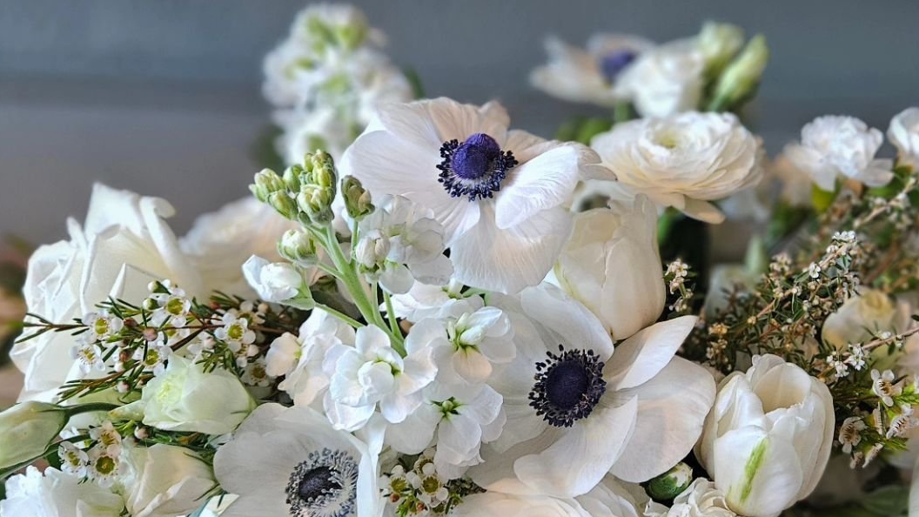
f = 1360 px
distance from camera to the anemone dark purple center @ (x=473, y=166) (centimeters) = 48.9
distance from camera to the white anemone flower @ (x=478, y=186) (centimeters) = 48.9
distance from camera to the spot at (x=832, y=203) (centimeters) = 66.9
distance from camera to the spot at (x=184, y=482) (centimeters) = 50.6
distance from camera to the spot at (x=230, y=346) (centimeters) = 52.1
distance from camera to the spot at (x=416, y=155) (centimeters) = 49.8
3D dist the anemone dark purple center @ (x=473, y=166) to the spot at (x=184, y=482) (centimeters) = 16.1
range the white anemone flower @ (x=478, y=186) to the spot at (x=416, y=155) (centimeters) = 2.8
